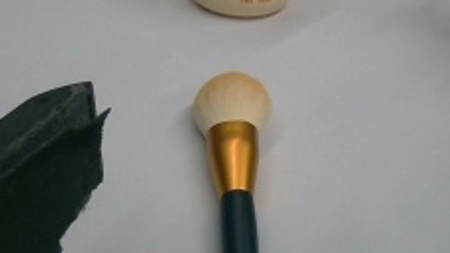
From this photo, how wide is the copper ferrule? [centimeters] -> About 2.6cm
Estimate the distance from the camera to the makeup brush. [centimeters] -> About 24.7cm
Tell me how far into the scene the copper ferrule sits, measured from the camera. [centimeters] -> About 23.4cm
